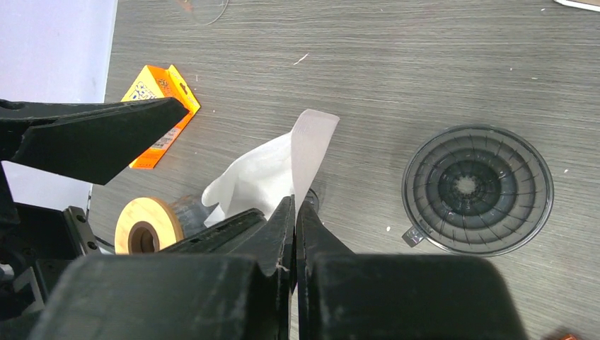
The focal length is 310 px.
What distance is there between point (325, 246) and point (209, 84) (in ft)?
1.45

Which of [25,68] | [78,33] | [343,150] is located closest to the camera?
[343,150]

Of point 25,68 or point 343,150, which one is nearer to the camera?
point 343,150

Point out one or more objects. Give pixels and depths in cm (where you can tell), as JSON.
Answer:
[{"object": "dark ribbed dripper", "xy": [478, 188], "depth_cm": 30.6}, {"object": "white paper coffee filter", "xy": [280, 167]}]

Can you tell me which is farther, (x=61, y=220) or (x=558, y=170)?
(x=558, y=170)

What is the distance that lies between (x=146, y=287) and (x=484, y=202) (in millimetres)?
321

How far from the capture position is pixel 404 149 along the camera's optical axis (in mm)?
343

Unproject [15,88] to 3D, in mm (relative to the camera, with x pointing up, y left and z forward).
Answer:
(145, 503, 532)

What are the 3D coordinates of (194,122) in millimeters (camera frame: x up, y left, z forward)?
(77, 171, 488)

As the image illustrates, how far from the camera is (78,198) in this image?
0.66 m

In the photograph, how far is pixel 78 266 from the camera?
3.4 centimetres

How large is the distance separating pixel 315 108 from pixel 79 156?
0.27m

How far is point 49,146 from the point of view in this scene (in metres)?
0.15

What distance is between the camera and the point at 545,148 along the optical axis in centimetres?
28.5

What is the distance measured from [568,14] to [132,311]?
39.2cm

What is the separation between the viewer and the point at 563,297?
0.28 m

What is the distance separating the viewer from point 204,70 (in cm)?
47.9

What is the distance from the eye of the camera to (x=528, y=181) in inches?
9.25
